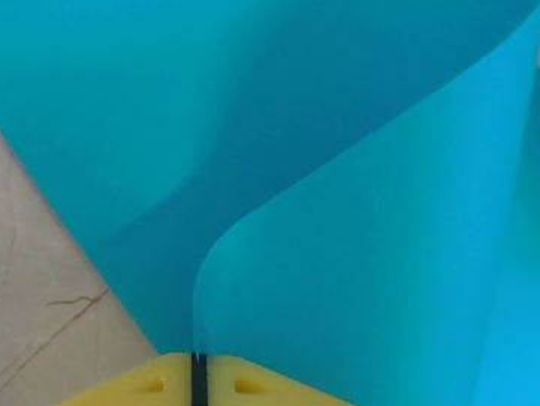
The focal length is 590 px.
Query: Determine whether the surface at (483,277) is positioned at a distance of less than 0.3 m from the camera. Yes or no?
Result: yes
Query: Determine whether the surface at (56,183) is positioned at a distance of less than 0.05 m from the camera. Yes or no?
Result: no
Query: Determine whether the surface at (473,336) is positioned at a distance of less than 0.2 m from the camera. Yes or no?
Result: yes
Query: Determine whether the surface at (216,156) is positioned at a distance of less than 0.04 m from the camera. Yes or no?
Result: no
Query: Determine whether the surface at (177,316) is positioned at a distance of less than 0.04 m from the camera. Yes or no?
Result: no
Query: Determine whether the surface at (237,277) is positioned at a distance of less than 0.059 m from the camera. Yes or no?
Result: no
